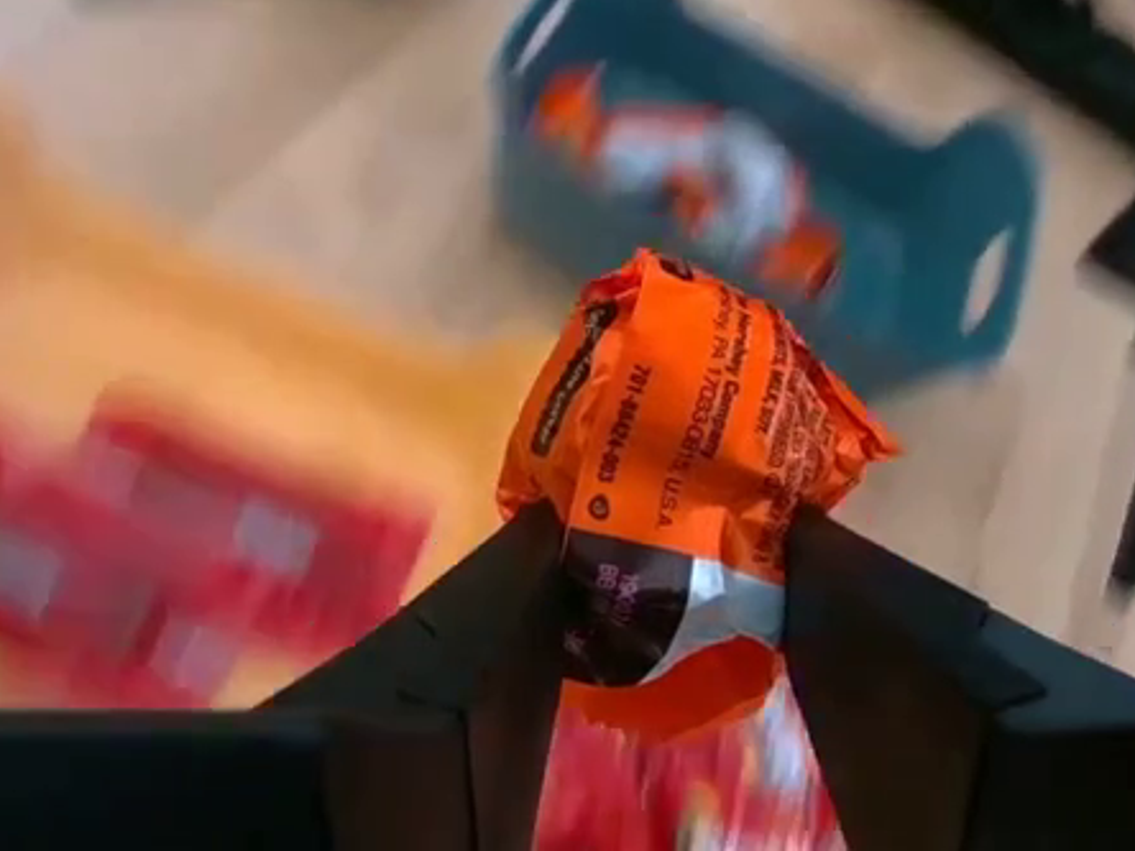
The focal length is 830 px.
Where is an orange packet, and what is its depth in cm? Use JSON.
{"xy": [694, 430], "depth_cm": 9.7}
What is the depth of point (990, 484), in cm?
35.8
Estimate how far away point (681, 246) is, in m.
0.29
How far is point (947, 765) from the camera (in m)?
0.06
